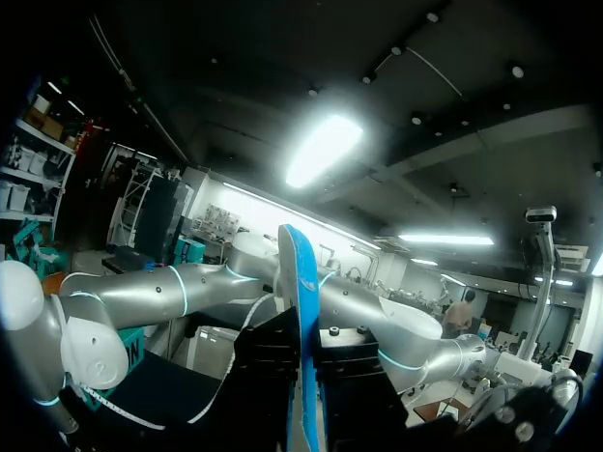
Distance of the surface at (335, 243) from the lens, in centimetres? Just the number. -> 447.5
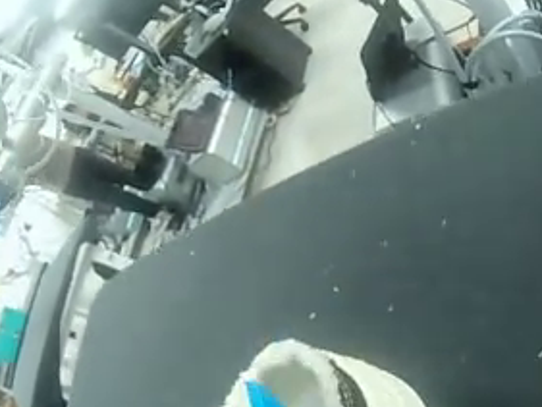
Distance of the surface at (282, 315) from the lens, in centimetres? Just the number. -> 22.5
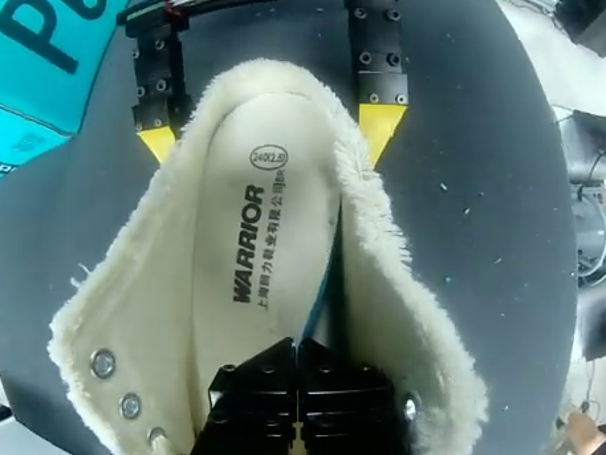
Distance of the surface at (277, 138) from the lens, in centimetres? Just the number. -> 12.0
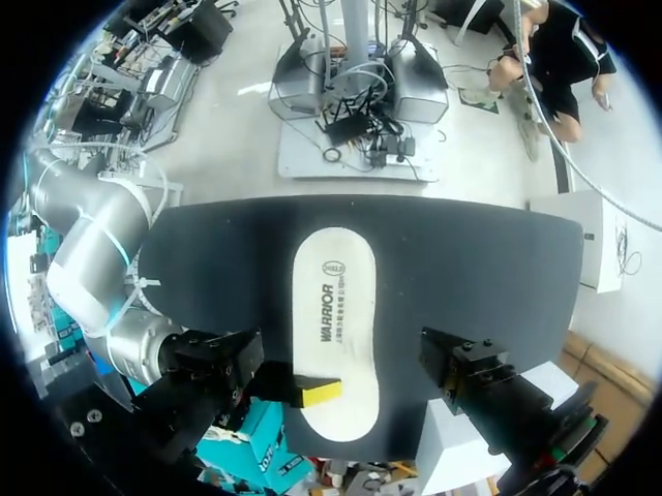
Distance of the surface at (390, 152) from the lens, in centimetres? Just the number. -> 88.4
